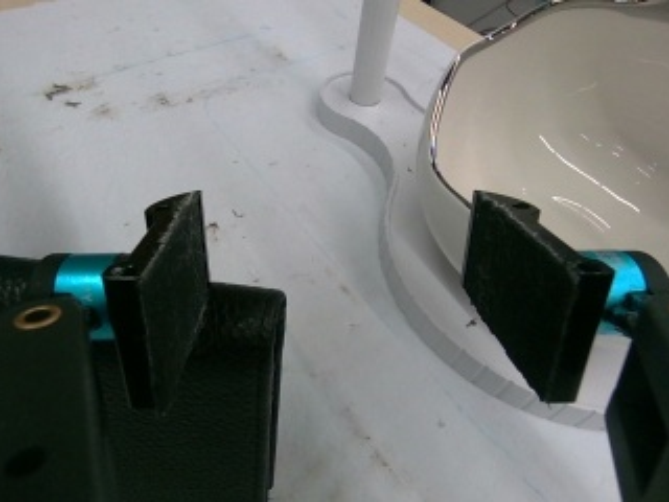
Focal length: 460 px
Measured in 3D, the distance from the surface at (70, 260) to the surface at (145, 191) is 6.8 inches.
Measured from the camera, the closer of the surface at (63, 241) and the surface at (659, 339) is the surface at (659, 339).
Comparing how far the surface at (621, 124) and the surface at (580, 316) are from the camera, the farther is the surface at (621, 124).
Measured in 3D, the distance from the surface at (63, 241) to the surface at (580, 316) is 8.7 inches.
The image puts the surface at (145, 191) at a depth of 9.5 inches.
